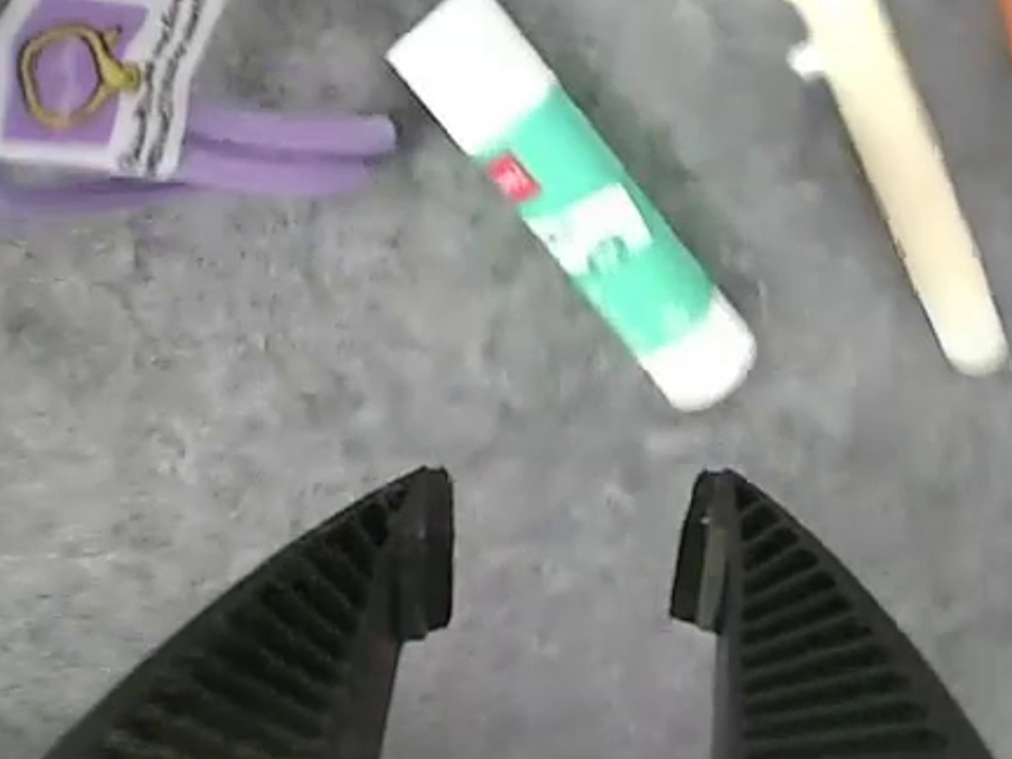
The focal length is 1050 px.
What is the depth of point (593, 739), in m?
0.247
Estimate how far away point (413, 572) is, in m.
0.117
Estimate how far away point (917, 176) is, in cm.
19.1
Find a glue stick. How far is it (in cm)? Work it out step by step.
Position in the image: (467, 62)
Edges: (429, 15), (736, 387)
Size in pixels = √((736 - 429)² + (387 - 15)²) = 482 px
True size ≈ 8.5 cm
Depth = focal length × true size / size in pixels = 1050 × 8.5 / 482 = 18.5 cm
